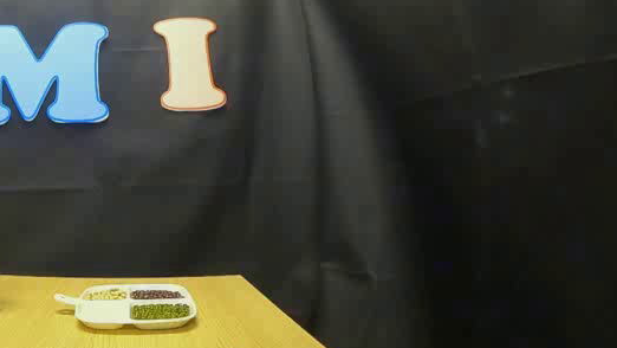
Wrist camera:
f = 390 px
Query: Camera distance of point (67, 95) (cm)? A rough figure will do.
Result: 73
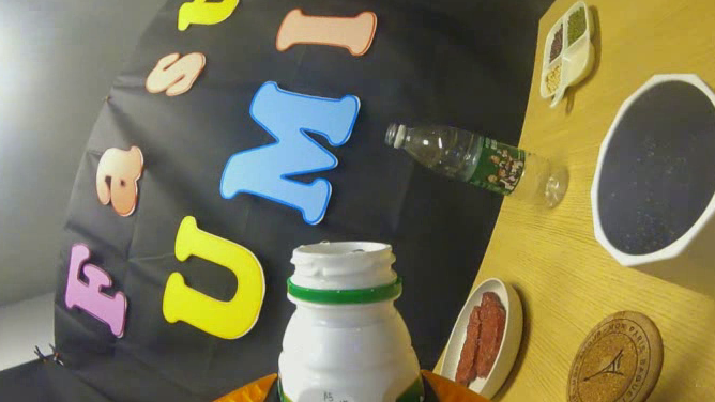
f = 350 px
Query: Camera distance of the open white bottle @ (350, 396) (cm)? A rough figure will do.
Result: 9
